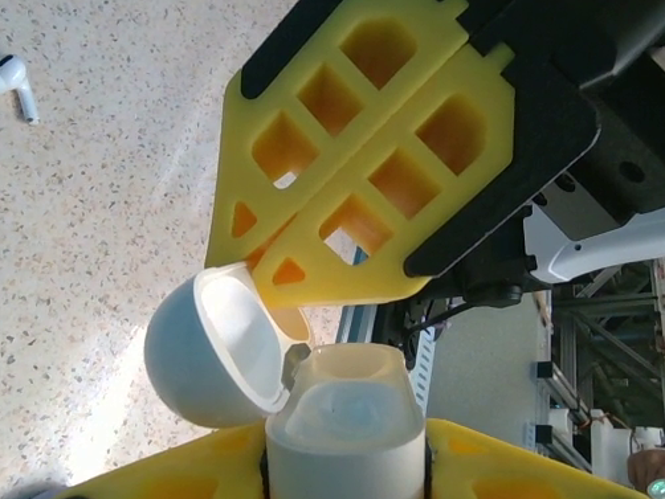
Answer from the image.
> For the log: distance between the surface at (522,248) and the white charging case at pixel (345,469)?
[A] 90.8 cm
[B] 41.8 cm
[B] 41.8 cm
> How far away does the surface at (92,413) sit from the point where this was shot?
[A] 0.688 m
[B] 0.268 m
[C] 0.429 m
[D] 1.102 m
[B] 0.268 m
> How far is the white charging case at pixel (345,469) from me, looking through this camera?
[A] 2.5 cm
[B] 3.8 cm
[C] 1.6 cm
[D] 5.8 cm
[D] 5.8 cm
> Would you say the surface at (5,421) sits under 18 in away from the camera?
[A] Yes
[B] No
[A] Yes
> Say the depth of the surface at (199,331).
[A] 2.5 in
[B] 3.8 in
[A] 2.5 in
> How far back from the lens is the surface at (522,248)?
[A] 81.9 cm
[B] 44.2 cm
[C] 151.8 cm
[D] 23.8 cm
[B] 44.2 cm
